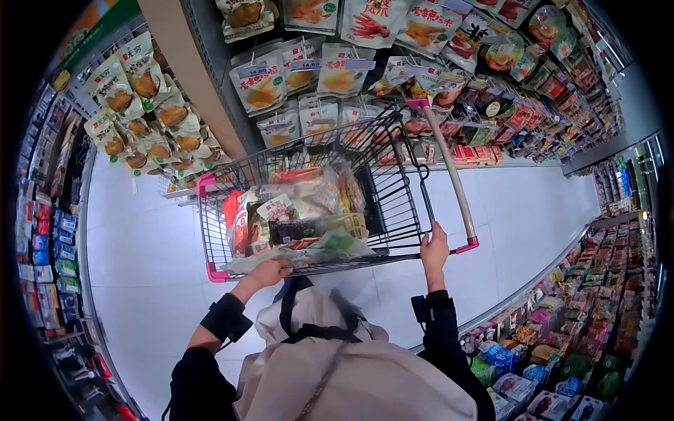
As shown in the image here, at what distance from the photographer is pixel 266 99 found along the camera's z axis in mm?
637

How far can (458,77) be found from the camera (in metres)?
0.575

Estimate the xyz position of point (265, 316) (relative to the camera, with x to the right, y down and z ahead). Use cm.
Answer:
(-19.5, 25.5, 47.5)

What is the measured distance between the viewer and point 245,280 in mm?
416

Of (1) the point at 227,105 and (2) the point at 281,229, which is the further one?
(2) the point at 281,229

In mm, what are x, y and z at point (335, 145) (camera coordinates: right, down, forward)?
(-47, -437, 1312)

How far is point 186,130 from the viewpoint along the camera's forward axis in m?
0.456

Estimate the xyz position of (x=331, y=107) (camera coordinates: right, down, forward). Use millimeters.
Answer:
(-47, -450, 823)

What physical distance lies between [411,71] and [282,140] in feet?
2.036

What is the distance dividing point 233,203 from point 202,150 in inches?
10.76

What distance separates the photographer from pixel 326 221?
747 millimetres

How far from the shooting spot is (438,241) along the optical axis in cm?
49.6

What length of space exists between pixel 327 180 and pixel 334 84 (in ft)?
1.250

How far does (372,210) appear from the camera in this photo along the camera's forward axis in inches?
31.24

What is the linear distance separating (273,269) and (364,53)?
69.1cm

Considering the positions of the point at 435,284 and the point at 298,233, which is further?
the point at 298,233

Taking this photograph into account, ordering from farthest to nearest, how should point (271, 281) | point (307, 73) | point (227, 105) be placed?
point (307, 73) → point (227, 105) → point (271, 281)

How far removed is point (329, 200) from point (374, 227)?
197 millimetres

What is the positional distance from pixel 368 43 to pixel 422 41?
16.9cm

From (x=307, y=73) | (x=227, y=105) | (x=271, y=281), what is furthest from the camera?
(x=307, y=73)

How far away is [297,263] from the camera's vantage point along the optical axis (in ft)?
2.657

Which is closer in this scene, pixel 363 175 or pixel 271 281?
pixel 271 281

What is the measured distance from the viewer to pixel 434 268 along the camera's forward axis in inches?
18.68
